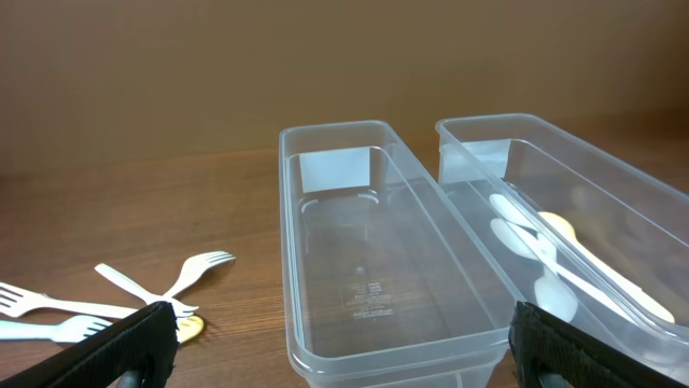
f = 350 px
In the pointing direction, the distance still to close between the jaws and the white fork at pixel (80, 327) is 14.0 centimeters.
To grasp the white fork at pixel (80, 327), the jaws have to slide left.
